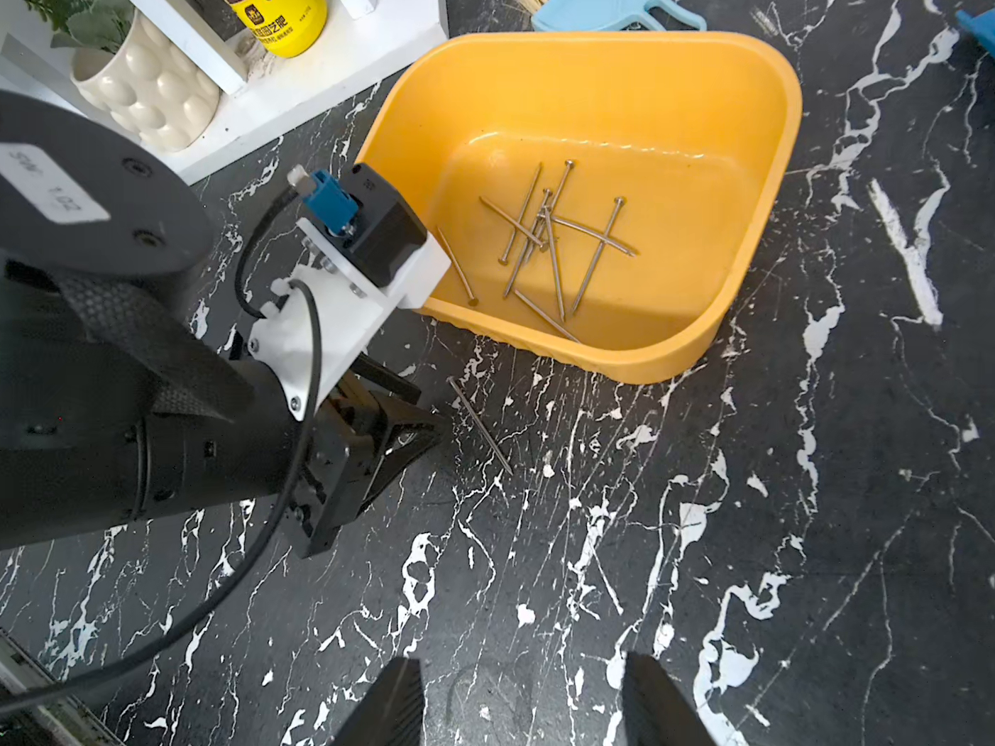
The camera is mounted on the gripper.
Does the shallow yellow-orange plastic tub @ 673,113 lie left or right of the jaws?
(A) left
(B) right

B

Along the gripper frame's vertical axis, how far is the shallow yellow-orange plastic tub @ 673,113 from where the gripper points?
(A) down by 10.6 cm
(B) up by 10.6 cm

B

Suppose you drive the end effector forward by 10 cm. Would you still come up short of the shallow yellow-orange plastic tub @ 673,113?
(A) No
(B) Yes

B

